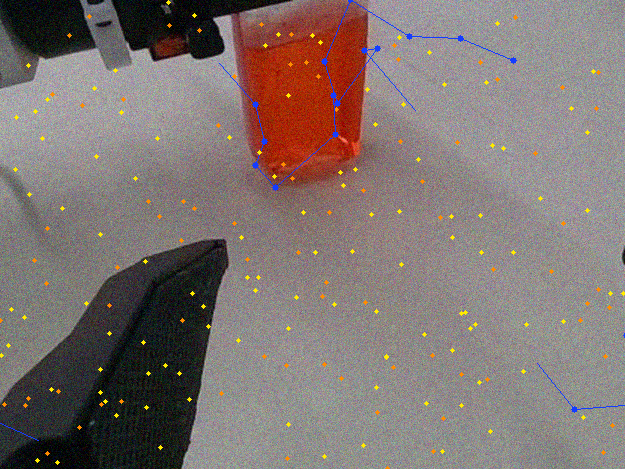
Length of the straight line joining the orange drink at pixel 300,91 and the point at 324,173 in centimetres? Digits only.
5.6
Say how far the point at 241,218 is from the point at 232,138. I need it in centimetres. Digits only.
6.7
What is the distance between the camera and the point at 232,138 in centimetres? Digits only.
34.2
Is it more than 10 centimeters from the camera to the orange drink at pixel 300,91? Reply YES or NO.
YES
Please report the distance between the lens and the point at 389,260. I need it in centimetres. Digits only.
27.0
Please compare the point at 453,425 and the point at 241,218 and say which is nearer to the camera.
point at 453,425
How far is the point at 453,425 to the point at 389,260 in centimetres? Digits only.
8.4
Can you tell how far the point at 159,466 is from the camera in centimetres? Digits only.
7.5
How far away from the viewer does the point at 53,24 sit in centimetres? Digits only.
21.8
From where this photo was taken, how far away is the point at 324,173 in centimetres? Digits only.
31.7
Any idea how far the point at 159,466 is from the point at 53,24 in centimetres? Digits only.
19.2
